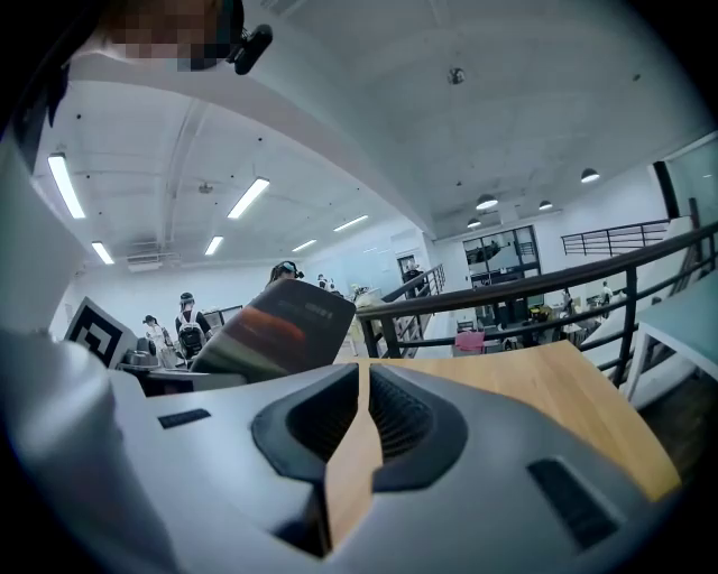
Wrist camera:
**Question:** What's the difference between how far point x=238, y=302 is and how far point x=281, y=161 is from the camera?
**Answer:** Close to 2.1 meters.

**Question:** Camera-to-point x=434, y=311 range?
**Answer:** Maybe 0.8 meters.

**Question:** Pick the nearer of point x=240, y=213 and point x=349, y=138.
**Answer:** Point x=349, y=138, by the look of it.

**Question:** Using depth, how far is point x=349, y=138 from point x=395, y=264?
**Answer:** Straight line: 4.3 meters.

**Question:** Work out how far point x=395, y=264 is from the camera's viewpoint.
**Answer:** That's 5.2 meters.

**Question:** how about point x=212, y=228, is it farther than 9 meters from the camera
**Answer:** No.

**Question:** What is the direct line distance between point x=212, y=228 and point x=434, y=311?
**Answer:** It comes to 5.5 meters.

